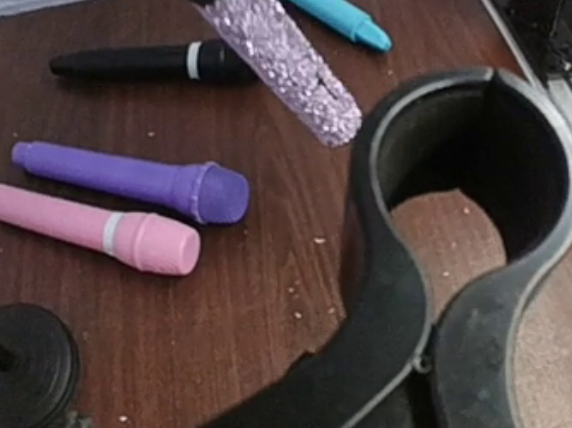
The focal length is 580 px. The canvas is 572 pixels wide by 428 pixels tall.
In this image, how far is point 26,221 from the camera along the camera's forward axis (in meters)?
0.466

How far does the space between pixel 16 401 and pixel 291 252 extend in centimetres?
24.5

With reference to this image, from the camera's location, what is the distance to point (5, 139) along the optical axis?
1.793 feet

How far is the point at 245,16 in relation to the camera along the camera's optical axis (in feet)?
1.074

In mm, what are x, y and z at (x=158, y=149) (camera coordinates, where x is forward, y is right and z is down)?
(526, -119, -58)

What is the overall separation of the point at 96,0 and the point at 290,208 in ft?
1.311

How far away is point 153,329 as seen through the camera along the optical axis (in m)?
0.430

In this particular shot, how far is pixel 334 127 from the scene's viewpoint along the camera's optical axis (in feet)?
1.301

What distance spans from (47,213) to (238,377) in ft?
0.685

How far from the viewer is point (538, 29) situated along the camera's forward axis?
57.4 cm

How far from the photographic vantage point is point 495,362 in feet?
0.284

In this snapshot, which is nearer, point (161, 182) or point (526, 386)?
point (526, 386)

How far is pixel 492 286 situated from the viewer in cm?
9.6

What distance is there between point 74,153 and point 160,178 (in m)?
0.095

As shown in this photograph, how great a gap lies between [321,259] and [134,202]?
170mm

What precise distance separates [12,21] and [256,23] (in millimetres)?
485

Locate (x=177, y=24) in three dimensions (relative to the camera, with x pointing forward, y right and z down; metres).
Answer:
(0.626, -0.127, -0.213)

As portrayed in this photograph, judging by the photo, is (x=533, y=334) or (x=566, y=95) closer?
(x=533, y=334)

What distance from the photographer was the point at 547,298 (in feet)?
1.374

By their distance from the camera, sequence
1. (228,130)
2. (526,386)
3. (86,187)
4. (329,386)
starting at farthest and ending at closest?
(228,130) > (86,187) > (526,386) > (329,386)

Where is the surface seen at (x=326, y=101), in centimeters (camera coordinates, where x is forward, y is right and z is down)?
(38.5, 2.7, -7.6)

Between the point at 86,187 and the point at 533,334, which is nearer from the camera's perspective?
the point at 533,334

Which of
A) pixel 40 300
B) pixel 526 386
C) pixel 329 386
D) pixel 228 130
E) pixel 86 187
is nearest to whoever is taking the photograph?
pixel 329 386
